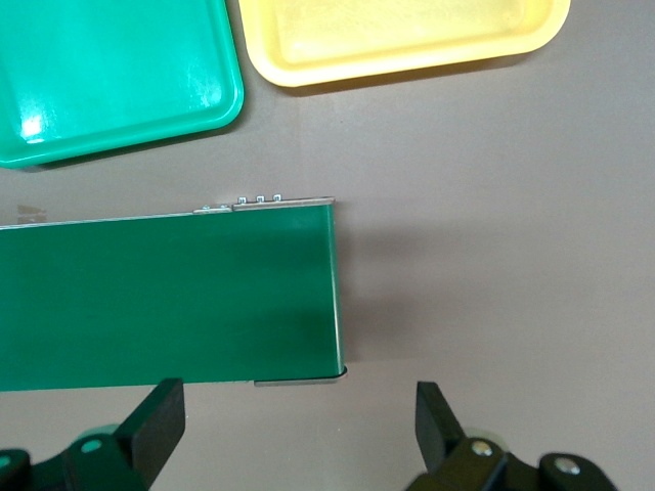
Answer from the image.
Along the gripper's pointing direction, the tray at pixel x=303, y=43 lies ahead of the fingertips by 21.6 cm.
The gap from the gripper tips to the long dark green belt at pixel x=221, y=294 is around 18.8 cm.
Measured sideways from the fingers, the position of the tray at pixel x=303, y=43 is 1.1 cm to the left.
